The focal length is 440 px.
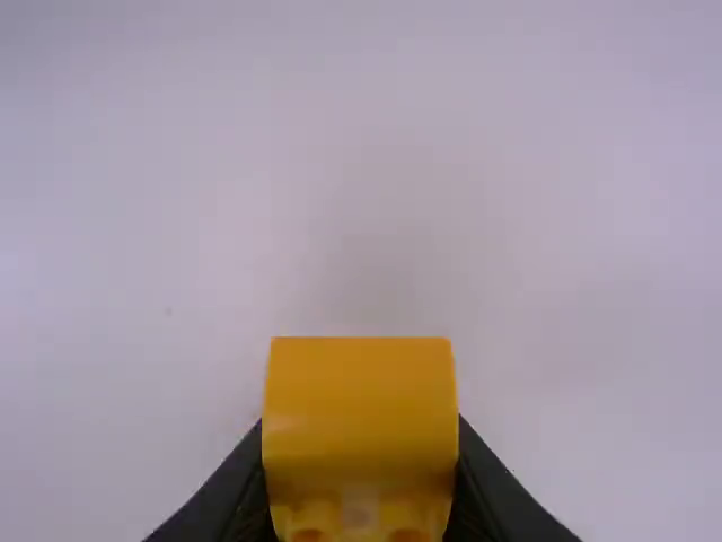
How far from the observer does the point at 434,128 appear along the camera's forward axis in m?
0.196

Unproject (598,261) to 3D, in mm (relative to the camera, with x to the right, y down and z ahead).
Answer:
(110, -7, 204)

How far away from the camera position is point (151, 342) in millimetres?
196

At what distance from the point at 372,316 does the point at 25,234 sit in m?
0.155

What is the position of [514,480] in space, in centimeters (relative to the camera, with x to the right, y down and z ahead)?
(2.2, 3.0, 6.4)

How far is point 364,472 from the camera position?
0.073 meters

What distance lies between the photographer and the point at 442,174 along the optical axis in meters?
0.198

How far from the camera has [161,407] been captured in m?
0.198

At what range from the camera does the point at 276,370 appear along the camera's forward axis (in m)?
0.078

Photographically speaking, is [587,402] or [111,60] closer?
[111,60]

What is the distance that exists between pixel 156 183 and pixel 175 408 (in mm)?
100

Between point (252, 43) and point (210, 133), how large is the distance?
0.043m

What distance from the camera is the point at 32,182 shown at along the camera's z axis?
18.9 centimetres

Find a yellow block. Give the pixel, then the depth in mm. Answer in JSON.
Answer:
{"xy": [358, 419], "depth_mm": 74}

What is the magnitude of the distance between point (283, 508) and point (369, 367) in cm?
2.8

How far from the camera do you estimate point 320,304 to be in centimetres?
19.9
